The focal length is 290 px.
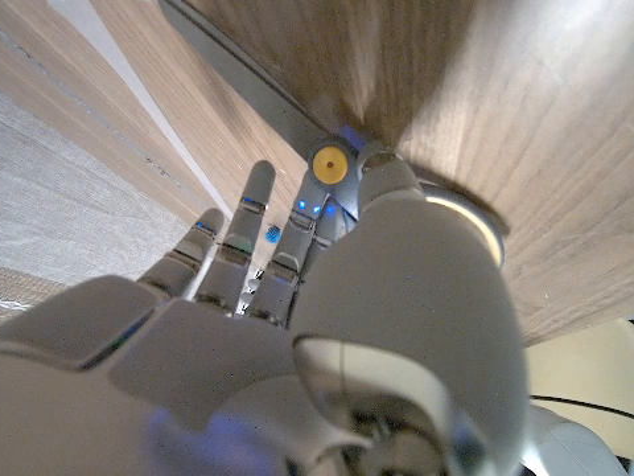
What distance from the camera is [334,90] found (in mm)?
93

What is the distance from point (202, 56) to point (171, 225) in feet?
1.20

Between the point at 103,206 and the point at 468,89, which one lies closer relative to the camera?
the point at 468,89

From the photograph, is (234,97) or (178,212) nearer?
(234,97)

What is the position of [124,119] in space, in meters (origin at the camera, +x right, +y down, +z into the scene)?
(-0.119, -0.068, 0.178)

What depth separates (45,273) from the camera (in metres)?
0.51

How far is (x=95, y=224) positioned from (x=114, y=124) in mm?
495

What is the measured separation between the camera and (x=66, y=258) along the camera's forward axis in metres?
0.54

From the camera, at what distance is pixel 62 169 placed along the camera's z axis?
1.414ft

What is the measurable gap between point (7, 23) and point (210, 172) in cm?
11.5

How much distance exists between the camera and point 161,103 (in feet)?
0.47

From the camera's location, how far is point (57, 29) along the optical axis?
12.8 centimetres

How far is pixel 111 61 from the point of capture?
0.13 meters

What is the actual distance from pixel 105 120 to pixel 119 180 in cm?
15.6

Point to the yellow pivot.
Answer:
[329, 164]

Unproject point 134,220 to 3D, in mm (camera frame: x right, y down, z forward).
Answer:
(-352, -31, 548)

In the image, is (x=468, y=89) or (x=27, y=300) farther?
(x=27, y=300)

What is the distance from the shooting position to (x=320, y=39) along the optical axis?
81mm
